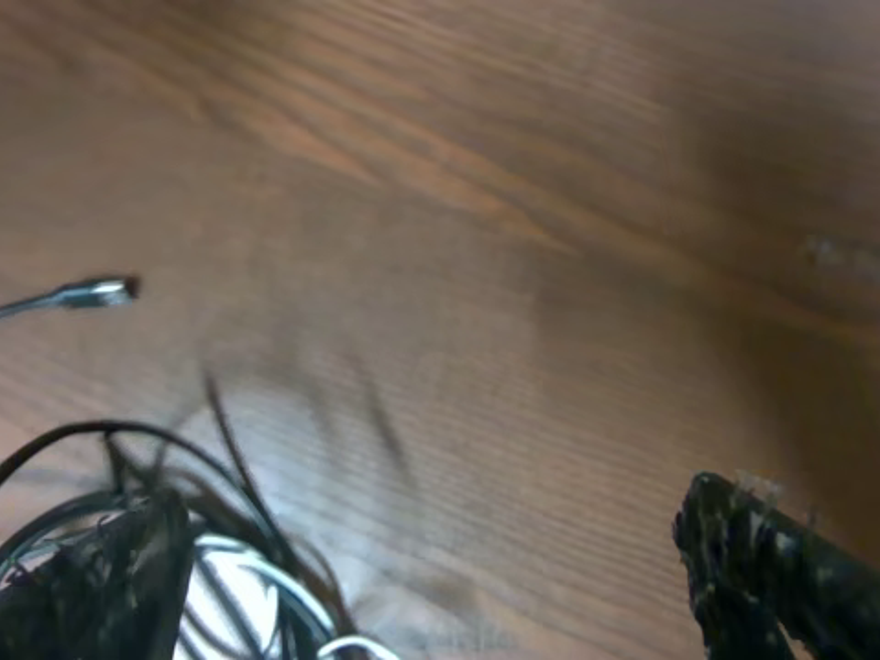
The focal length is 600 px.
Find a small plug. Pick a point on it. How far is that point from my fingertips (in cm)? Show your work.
Where the fingertips would meet: at (418, 546), depth ≈ 9.5 cm
Small plug: at (105, 292), depth ≈ 29.3 cm
Forward = object depth - fingertip depth = 29.3 - 9.5 = 19.8 cm
Right of the fingertips ≈ -15.5 cm
Down from the fingertips ≈ -5.2 cm
Distance = √(forward² + right² + down²) = √(19.8² + (-15.5)² + (-5.2)²) = 25.7 cm
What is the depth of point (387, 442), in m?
0.281
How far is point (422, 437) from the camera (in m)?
0.280
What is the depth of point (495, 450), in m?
0.279
